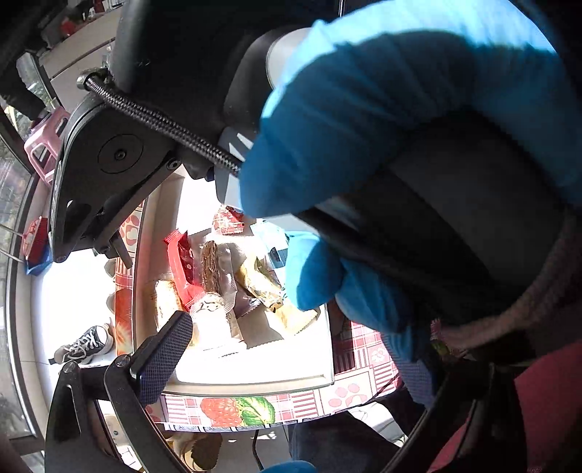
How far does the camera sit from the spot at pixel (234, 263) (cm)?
Around 25.4 cm

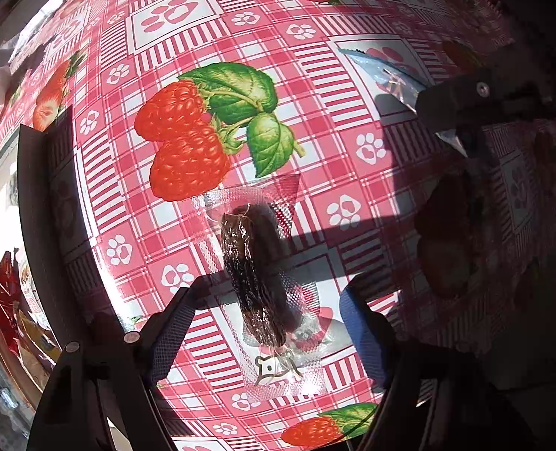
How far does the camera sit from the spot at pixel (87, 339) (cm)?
Around 10.8 cm

